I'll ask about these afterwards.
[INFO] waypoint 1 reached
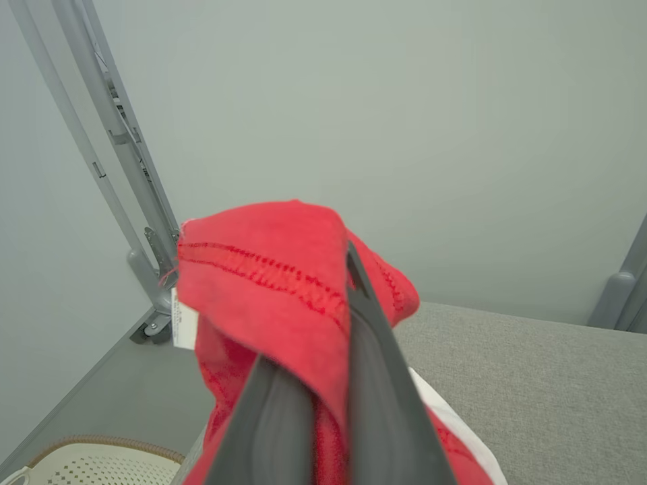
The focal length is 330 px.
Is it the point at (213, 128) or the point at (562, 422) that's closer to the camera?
the point at (562, 422)
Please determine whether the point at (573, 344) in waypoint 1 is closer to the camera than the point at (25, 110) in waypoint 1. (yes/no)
yes
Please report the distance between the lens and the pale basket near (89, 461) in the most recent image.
around 20.5in
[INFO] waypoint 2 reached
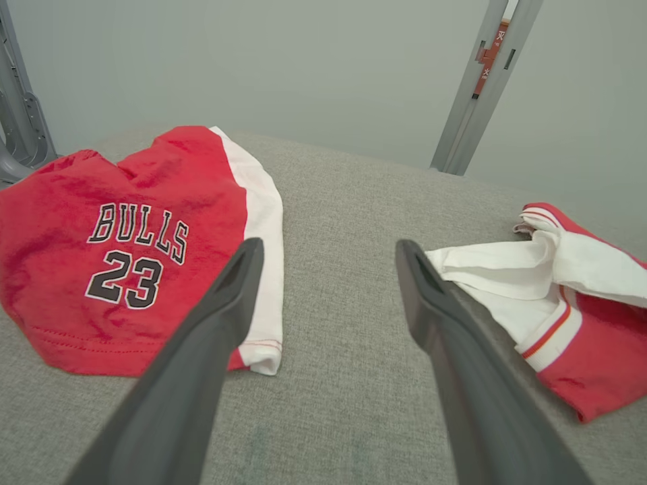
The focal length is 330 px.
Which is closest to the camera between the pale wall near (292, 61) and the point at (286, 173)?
the point at (286, 173)
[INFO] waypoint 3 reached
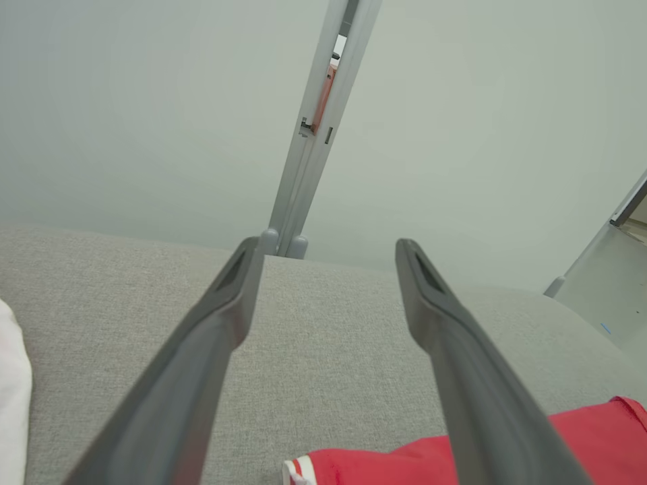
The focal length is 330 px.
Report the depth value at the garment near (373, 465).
around 8.7in
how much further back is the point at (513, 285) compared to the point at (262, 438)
around 33.3in
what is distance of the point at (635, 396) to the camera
around 17.8in
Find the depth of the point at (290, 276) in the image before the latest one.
around 9.4in
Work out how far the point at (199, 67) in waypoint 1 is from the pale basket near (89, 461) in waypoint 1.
around 27.3in
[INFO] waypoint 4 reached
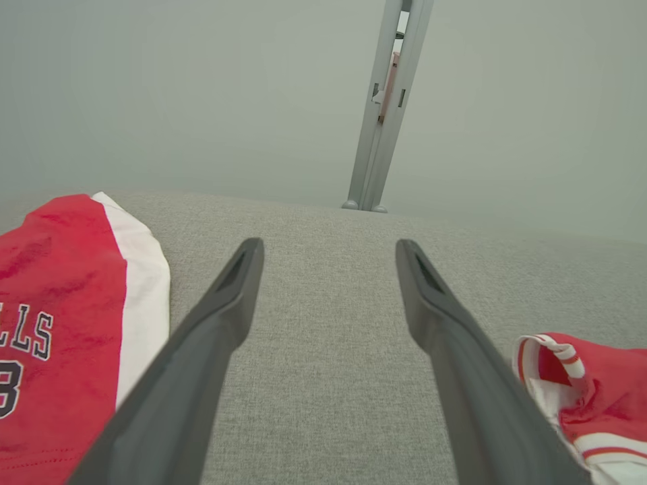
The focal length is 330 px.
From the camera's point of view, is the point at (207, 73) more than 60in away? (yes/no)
no
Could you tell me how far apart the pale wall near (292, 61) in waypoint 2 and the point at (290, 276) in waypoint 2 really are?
around 22.8in
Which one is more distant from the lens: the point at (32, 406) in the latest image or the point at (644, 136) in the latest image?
the point at (644, 136) in the latest image
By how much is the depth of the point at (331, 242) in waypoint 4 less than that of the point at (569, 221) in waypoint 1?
7.5in
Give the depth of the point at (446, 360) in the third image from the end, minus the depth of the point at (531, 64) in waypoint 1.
-14.8in
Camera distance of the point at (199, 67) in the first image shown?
around 22.8in
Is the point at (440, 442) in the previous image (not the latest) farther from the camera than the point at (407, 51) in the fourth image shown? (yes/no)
no
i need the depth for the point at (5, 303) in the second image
around 6.5in
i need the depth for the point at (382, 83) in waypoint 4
around 25.9in
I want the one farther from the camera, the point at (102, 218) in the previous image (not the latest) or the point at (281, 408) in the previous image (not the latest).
the point at (102, 218) in the previous image (not the latest)
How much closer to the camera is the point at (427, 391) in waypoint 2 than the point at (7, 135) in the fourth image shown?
18.2in
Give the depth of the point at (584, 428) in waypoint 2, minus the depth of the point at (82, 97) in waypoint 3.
-14.0in
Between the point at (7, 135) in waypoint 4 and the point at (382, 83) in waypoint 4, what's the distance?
around 31.2in
